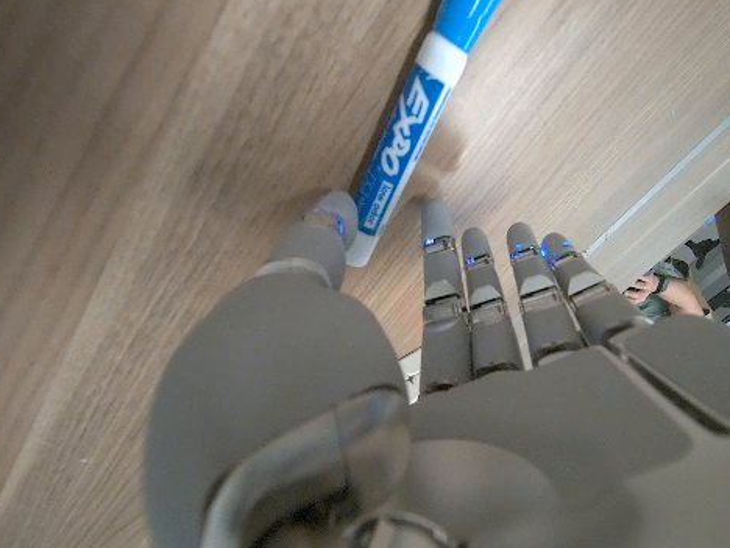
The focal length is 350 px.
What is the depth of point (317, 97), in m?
0.114
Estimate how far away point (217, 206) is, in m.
0.123
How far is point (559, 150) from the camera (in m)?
0.201
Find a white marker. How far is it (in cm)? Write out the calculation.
Position in the image: (412, 113)
Edge pixels: (395, 109), (434, 129)
Size in pixels = √((434 - 395)² + (129 - 109)²) = 44 px
True size ≈ 1.5 cm
Distance from the camera = focal length · true size / size in pixels = 350 · 1.5 / 44 = 11.9 cm
